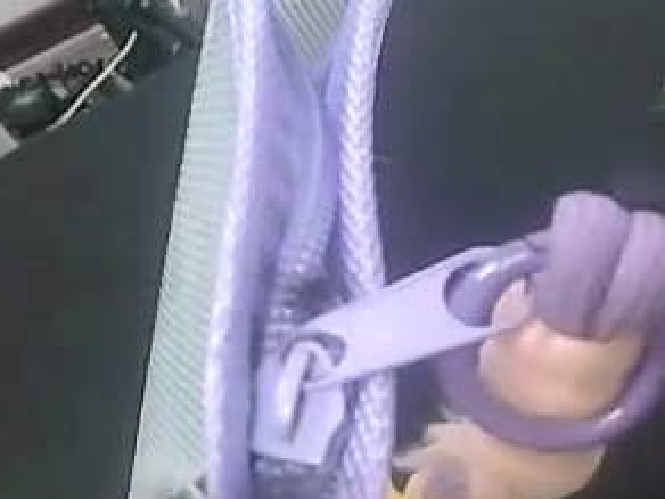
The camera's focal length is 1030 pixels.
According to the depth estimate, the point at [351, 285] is 0.115 m from the camera.
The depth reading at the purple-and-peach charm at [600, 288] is 0.106 m.
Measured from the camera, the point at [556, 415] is 0.114 m away.
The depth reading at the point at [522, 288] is 0.110 m.
